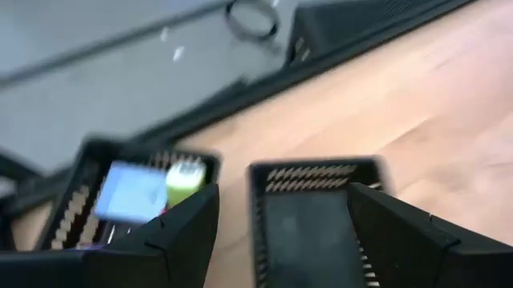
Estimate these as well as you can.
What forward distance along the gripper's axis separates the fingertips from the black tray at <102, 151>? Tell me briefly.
Still 9.9 cm.

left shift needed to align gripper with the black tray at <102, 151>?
Yes

